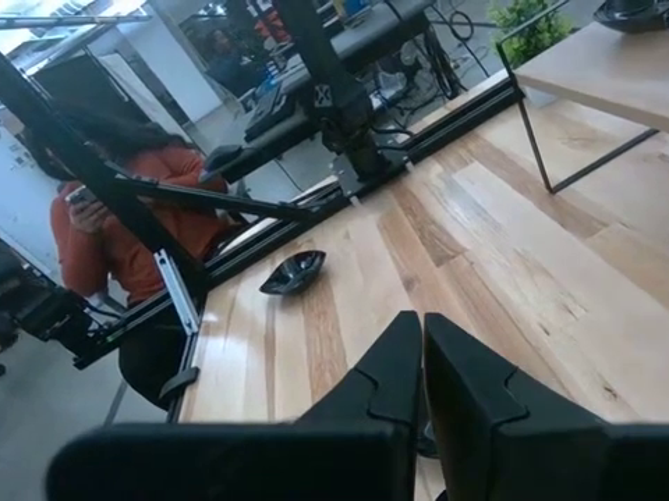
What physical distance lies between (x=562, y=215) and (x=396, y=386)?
45.9 centimetres

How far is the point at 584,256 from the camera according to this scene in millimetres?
399

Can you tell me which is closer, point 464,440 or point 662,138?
point 464,440

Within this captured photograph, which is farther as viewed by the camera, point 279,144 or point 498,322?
point 279,144

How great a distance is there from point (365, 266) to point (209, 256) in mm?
373

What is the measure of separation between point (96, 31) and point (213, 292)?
4.359 metres

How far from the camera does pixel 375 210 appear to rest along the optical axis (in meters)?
0.704

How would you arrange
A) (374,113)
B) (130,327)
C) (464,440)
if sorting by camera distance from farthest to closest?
(130,327) → (374,113) → (464,440)

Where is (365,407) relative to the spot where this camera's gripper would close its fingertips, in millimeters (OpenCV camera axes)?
(-17, 3, -45)

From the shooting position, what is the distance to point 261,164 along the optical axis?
1.246m

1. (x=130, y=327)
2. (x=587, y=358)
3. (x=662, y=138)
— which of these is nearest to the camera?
(x=587, y=358)

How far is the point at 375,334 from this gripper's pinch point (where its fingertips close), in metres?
0.378

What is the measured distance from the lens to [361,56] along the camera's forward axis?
1.256 m

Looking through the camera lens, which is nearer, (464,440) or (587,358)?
(464,440)

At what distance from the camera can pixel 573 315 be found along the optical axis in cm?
35.7

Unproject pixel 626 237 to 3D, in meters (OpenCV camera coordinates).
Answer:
(0.266, -0.012, 0.389)

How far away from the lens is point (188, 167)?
1.255m

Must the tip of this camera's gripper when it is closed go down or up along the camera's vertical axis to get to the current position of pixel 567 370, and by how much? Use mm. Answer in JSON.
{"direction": "down", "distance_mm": 71}

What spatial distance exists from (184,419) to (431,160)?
517 millimetres

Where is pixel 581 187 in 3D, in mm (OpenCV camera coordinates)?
(273, -70, 478)

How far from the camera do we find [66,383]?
288.1 cm

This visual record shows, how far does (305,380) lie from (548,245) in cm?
28.5

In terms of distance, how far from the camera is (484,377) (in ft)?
0.231

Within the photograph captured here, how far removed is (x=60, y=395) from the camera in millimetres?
2781

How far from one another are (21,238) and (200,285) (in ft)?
11.422

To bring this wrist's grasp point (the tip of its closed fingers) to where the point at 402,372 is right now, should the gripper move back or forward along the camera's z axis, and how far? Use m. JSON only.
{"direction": "back", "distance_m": 0.035}

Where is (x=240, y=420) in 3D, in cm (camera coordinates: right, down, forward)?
(-9.8, 18.0, 48.9)
